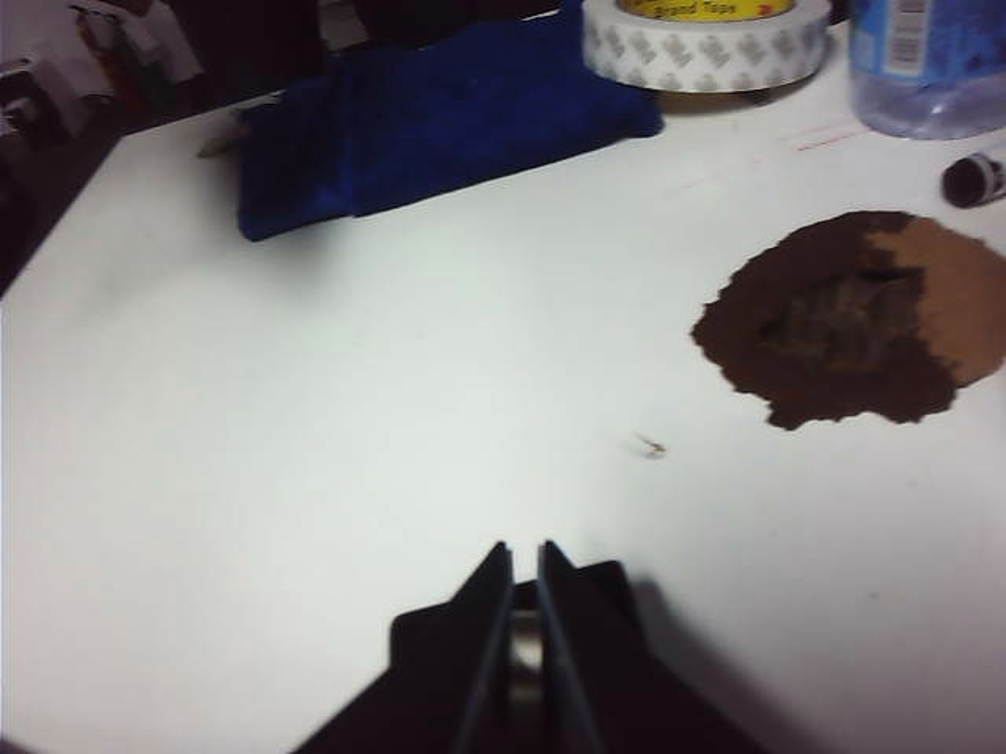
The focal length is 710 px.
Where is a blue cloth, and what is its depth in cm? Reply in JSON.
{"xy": [425, 120], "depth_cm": 34.0}
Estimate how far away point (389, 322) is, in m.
0.257
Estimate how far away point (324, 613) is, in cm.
17.0
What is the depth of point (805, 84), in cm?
32.7
